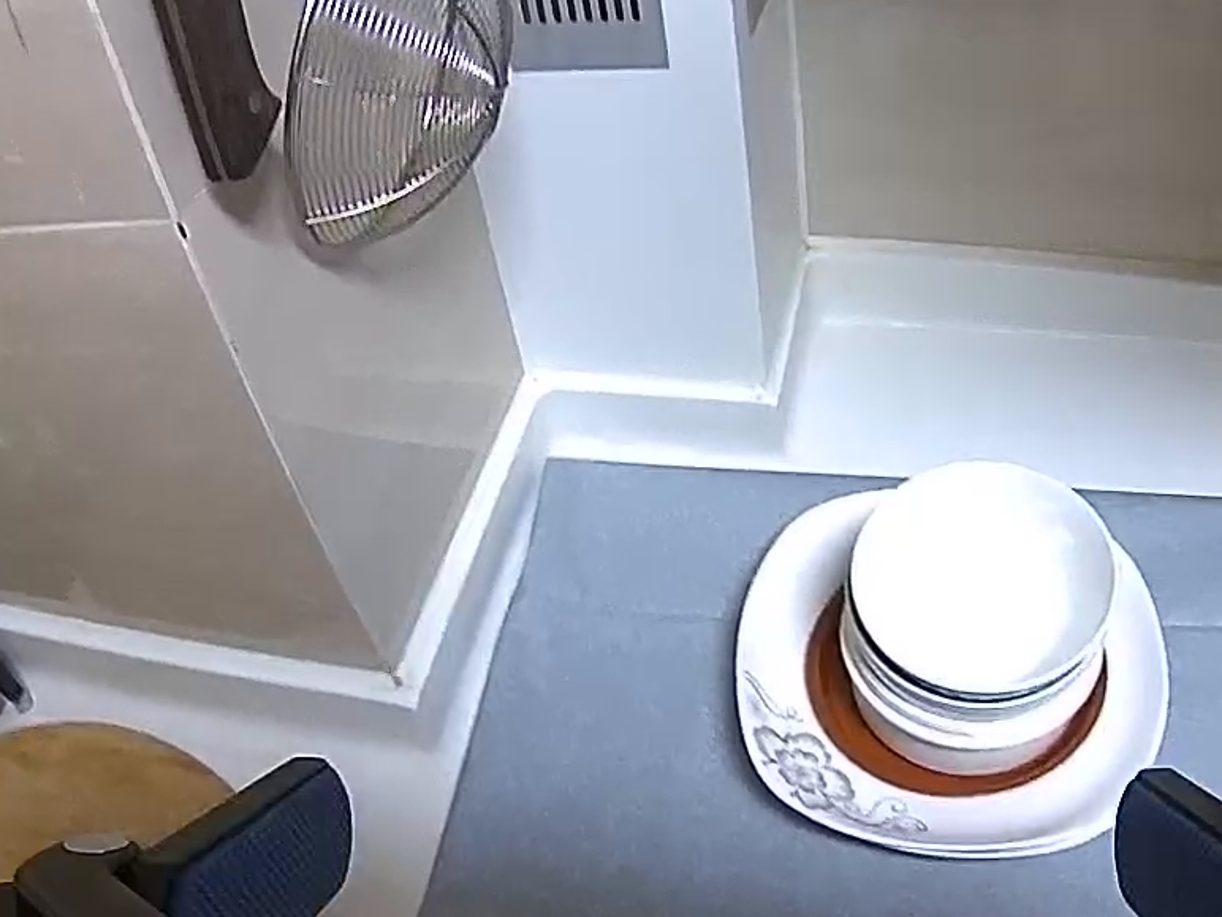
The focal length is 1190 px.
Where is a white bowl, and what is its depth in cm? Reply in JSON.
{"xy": [979, 567], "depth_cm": 51.1}
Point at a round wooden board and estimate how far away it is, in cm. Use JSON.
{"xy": [54, 781], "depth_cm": 56.5}
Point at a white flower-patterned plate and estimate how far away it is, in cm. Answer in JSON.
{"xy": [1058, 810], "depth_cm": 52.1}
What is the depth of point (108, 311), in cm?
39.3
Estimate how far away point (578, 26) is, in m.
0.520
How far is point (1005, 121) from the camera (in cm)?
66.9
